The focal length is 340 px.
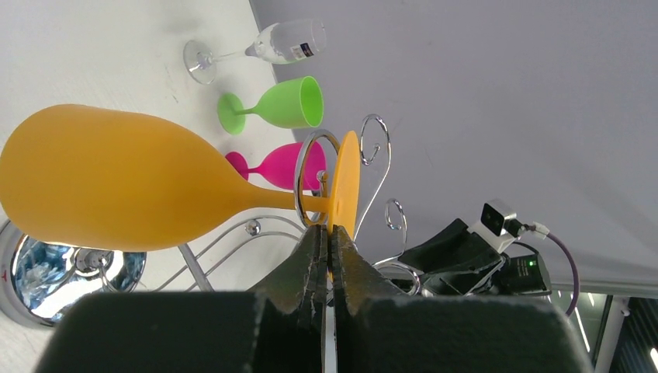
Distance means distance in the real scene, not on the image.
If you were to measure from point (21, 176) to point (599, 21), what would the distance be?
0.824 metres

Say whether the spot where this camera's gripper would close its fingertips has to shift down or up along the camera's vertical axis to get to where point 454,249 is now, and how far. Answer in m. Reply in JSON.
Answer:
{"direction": "down", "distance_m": 0.071}

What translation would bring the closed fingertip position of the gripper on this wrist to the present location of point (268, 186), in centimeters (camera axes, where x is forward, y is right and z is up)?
(57.5, -13.9, 2.4)

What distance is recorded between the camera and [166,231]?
0.436 ft

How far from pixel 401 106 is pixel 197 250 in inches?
21.40

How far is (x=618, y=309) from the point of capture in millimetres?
3646

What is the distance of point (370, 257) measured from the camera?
3.613ft

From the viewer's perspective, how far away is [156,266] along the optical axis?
46.2 centimetres

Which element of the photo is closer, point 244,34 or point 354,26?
point 244,34

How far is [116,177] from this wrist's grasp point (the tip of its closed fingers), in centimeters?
8.7

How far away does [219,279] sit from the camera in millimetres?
575

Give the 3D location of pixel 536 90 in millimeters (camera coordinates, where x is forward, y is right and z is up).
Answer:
(698, 424, 207)

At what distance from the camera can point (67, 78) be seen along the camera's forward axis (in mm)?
367

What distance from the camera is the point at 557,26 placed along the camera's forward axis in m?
0.625

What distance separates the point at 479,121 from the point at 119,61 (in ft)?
2.284

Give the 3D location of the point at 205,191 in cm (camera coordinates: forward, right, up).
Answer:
(13.5, -5.2, -0.1)

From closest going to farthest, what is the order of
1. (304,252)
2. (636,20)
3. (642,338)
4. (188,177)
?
(304,252) → (188,177) → (636,20) → (642,338)

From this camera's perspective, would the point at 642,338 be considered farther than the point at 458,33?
Yes

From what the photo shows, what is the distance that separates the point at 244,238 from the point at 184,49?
13.44 inches

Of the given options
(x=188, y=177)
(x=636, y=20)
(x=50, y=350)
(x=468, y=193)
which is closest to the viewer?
(x=50, y=350)

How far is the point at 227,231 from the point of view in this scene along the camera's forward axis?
0.595m

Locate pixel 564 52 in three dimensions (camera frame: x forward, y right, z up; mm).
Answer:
(646, 448, 266)

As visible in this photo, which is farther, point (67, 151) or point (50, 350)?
point (67, 151)

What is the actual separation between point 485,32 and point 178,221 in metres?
0.721

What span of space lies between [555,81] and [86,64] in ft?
2.625

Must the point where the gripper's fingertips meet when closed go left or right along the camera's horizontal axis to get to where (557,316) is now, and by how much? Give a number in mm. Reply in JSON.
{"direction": "right", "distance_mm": 23}

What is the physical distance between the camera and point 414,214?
0.954 meters
